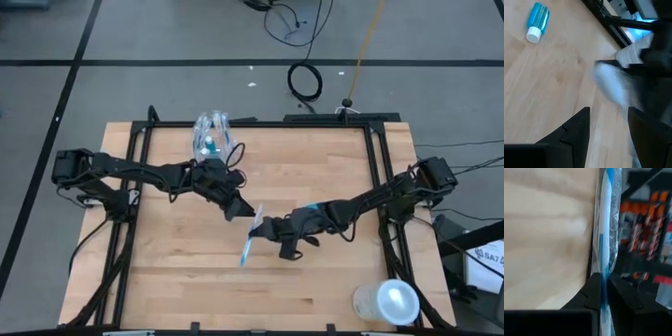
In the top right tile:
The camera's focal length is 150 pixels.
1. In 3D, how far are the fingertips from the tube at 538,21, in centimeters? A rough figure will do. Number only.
25
